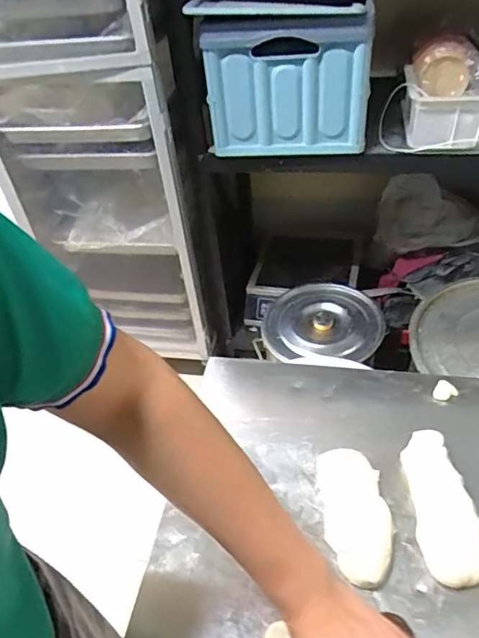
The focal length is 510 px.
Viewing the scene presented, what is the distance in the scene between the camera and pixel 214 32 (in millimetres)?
1099

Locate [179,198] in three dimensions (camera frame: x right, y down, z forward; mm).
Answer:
(-158, -320, 1346)

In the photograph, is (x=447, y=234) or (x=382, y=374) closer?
(x=382, y=374)

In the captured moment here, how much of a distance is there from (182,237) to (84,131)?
358 mm

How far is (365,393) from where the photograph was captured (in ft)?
2.100

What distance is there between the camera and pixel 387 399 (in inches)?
24.81

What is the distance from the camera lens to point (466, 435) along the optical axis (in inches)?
23.20

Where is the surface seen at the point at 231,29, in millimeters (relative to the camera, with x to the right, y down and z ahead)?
(-18, -615, 1082)

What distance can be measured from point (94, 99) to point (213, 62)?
292mm

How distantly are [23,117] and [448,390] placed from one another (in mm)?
1178

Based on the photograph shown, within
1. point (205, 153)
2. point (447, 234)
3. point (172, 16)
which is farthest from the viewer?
point (447, 234)

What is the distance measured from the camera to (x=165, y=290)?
151.6 centimetres

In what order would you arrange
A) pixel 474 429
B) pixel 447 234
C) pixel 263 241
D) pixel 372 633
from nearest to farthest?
pixel 372 633, pixel 474 429, pixel 447 234, pixel 263 241

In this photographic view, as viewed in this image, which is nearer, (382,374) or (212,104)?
(382,374)

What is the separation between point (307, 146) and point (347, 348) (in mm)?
511

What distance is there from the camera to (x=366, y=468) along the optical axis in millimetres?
550

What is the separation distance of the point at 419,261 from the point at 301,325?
19.29 inches

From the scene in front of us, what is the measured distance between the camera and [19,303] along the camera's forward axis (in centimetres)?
26.3

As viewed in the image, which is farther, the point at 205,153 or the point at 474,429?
the point at 205,153

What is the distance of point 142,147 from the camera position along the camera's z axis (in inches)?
48.23

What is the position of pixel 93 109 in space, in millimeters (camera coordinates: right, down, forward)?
(-347, -498, 1205)

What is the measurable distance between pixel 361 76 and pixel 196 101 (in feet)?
1.295

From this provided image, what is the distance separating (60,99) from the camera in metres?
1.215
